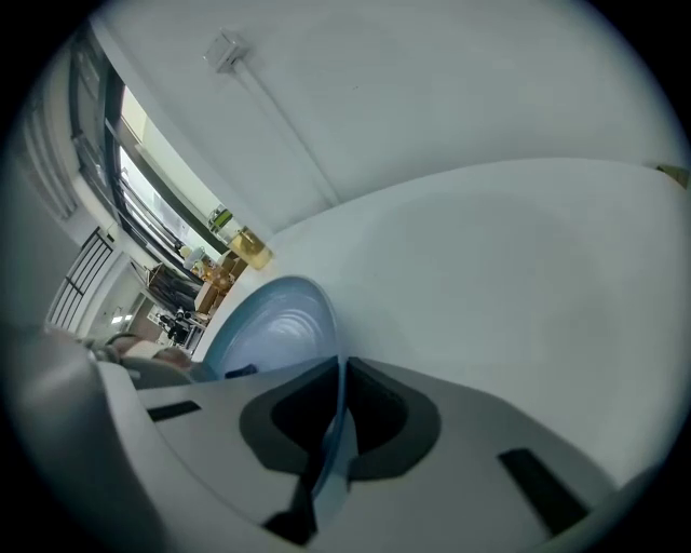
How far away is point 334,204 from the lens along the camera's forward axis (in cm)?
43.7

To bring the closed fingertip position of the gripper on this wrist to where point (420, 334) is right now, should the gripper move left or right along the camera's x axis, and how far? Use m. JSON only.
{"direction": "right", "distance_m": 0.071}

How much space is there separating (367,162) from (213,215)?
373 millimetres

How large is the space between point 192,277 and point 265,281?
2.75m

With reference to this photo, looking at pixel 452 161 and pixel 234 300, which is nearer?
pixel 452 161

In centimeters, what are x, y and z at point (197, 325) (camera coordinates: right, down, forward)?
(-91.5, 31.1, 78.3)

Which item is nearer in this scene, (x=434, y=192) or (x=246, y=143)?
(x=434, y=192)

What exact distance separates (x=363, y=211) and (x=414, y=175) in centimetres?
16.2

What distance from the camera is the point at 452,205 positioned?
188 mm

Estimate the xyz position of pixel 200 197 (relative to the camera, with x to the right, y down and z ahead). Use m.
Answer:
(-1.052, -0.580, 0.886)

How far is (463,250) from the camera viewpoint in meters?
0.14

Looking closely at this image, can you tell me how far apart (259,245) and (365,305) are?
33.1 centimetres

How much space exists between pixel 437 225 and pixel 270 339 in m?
0.25

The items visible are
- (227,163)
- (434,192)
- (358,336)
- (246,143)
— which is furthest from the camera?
(227,163)

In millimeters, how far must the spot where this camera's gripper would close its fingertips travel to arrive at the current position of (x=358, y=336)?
49

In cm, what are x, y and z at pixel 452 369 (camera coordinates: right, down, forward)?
(7.8, 6.7, 9.3)

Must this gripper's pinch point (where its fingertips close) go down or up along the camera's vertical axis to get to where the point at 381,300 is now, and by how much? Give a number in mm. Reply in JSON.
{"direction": "up", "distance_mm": 27}

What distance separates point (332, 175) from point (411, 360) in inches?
16.46

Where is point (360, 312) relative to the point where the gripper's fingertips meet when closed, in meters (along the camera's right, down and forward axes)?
(0.024, -0.014, 0.061)

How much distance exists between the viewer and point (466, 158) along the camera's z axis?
0.822 feet

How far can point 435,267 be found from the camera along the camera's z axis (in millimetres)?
152

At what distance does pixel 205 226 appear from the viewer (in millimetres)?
1095

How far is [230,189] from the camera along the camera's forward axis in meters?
0.43

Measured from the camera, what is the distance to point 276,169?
377 millimetres

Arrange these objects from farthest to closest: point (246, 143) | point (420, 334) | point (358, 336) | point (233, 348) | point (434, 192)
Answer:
point (246, 143)
point (434, 192)
point (233, 348)
point (358, 336)
point (420, 334)

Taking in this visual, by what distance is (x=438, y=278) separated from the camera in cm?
14.3
